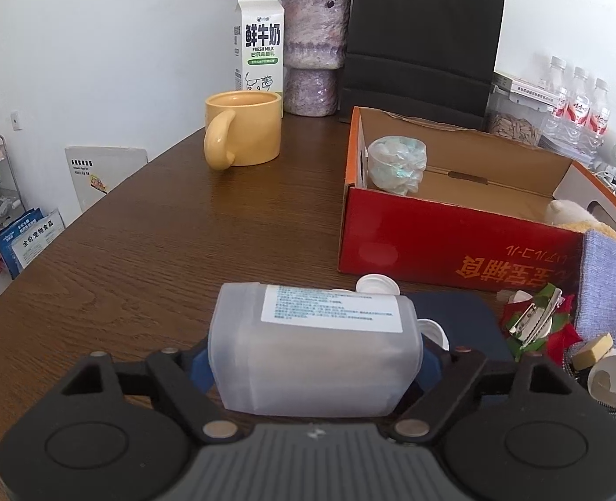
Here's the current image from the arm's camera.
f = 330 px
Point x=392, y=145 has a depth from the camera of 31.0 centimeters.
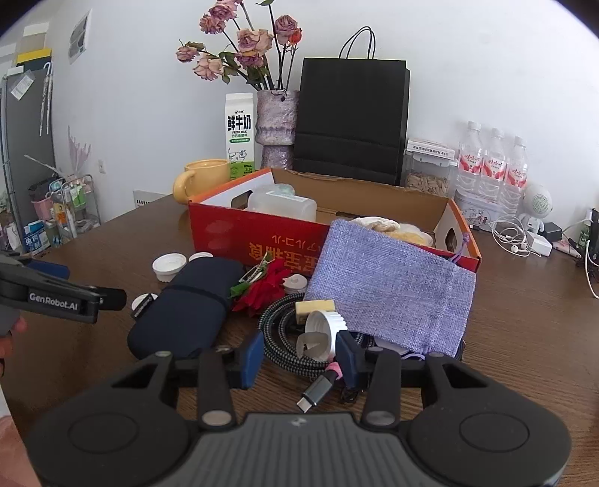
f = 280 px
Point x=419, y=442 has a depth from the camera of 4.5 centimeters.
